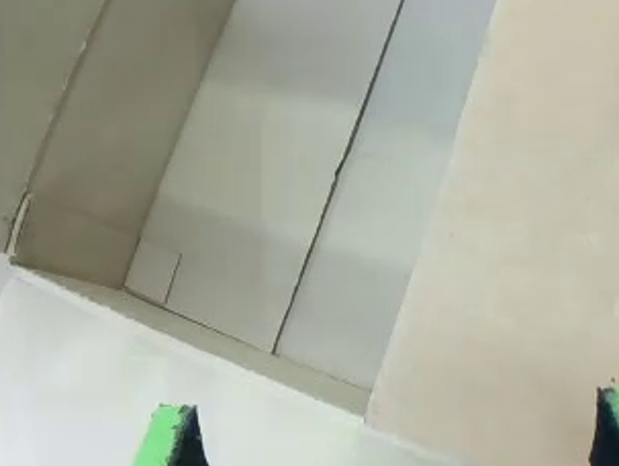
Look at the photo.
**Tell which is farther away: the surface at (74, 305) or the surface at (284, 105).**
surface at (284, 105)

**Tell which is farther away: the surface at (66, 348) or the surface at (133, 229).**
surface at (133, 229)

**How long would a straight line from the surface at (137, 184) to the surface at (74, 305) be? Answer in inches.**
4.7

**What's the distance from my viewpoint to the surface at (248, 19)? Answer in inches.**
18.8

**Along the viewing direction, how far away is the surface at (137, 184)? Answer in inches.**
18.0

